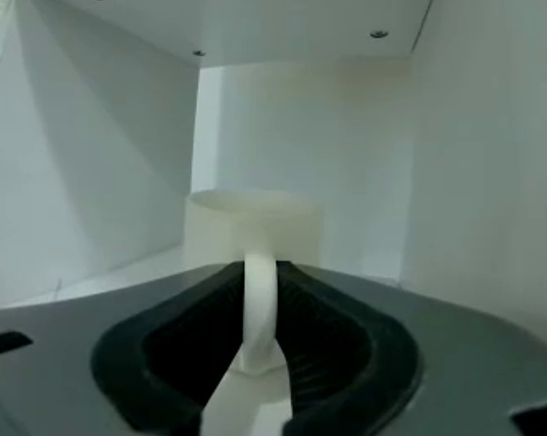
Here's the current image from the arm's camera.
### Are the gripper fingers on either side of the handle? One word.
Yes

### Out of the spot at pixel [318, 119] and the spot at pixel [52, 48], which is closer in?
spot at pixel [52, 48]

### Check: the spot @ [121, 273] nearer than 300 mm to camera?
Yes.

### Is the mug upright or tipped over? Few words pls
Standing upright

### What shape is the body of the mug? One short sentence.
The mug body is roughly cylindrical.

